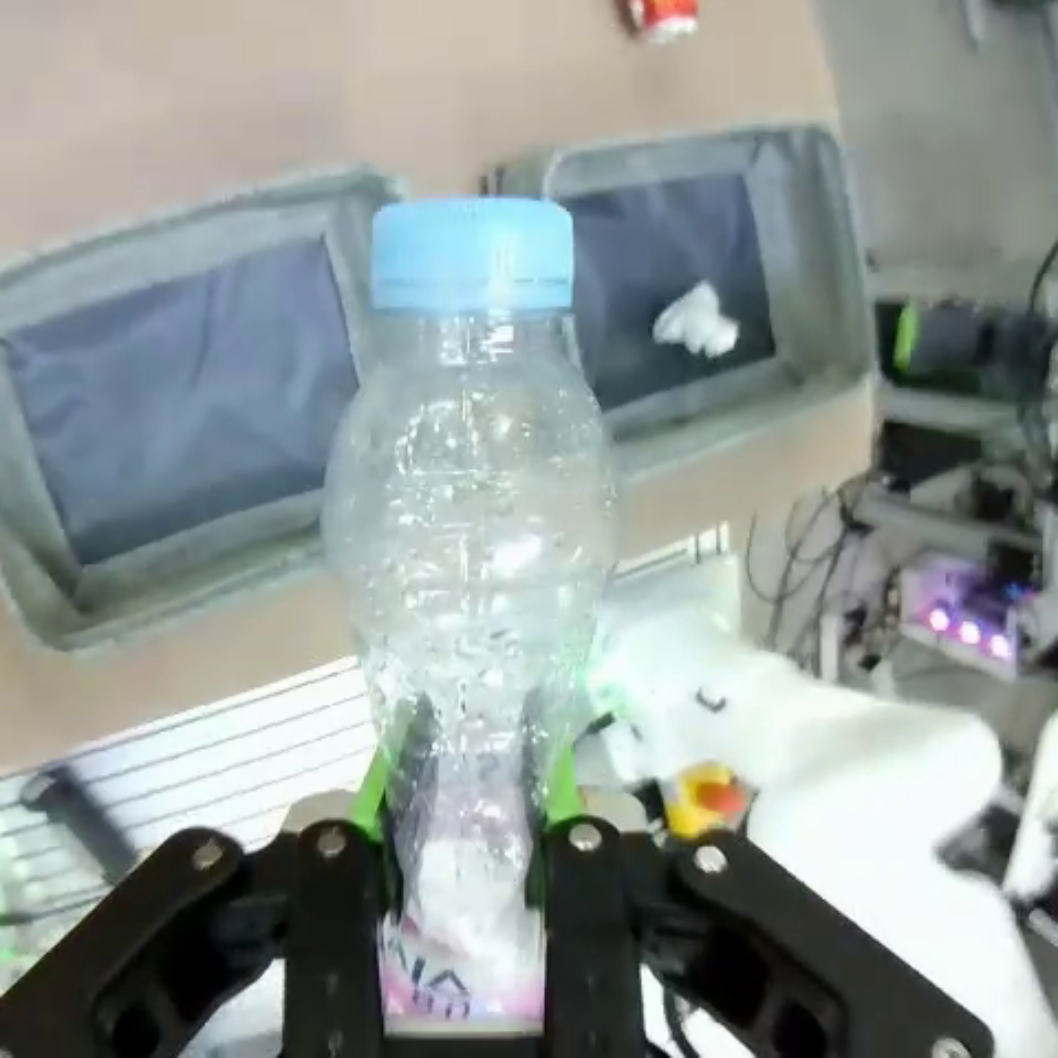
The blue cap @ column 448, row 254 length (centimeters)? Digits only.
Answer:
2.7
